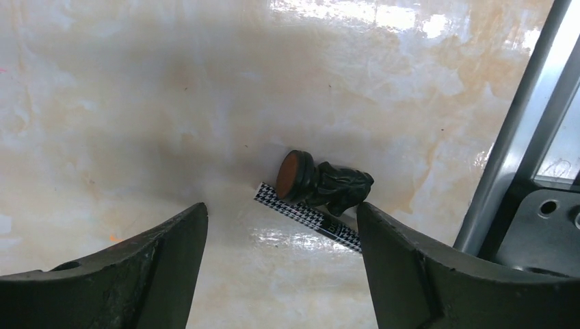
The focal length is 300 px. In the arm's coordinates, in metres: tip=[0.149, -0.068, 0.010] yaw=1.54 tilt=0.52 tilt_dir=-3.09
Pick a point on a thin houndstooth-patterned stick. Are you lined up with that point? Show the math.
Thin houndstooth-patterned stick: pixel (308, 214)
Where the gripper would land: (282, 207)
Offset right in the picture ≈ 0.013 m
Offset up in the picture ≈ -0.003 m
Picture right, in the arm's axes = (cos(yaw), sin(yaw)) = (cos(1.54), sin(1.54)) = (0.031, 1.000)
Picture up, in the arm's axes = (-sin(yaw), cos(yaw)) = (-1.000, 0.031)
Move = offset right × picture right + offset up × picture up = 0.013 × (0.031, 1.000) + (-0.003) × (-1.000, 0.031) = (0.003, 0.013) m
Goal = tip + move = (0.149, -0.068) + (0.003, 0.013) = (0.152, -0.055) m
Length of the move = √(0.003² + 0.013²) = 0.013 m
Lined up (within 0.02 m)? 0.013 < 0.02, so yes
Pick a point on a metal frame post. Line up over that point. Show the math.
Metal frame post: pixel (520, 123)
Where the gripper would land: (282, 207)
Offset right in the picture ≈ 0.109 m
Offset up in the picture ≈ 0.044 m
Picture right, in the arm's axes = (cos(yaw), sin(yaw)) = (cos(1.54), sin(1.54)) = (0.031, 1.000)
Picture up, in the arm's axes = (-sin(yaw), cos(yaw)) = (-1.000, 0.031)
Move = offset right × picture right + offset up × picture up = 0.109 × (0.031, 1.000) + 0.044 × (-1.000, 0.031) = (-0.041, 0.110) m
Goal = tip + move = (0.149, -0.068) + (-0.041, 0.110) = (0.108, 0.042) m
Length of the move = √((-0.041)² + 0.110²) = 0.117 m
Lined up to begin with (within 0.02 m)? 0.117 ≥ 0.02, so no
